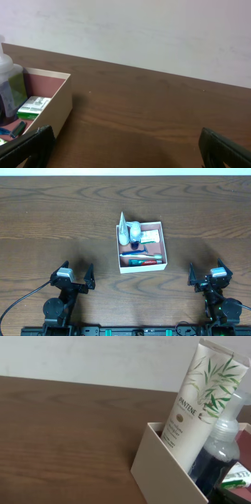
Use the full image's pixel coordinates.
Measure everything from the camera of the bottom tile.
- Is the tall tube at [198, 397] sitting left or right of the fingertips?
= right
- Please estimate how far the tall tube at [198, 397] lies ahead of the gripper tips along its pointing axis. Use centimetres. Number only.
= 16.3
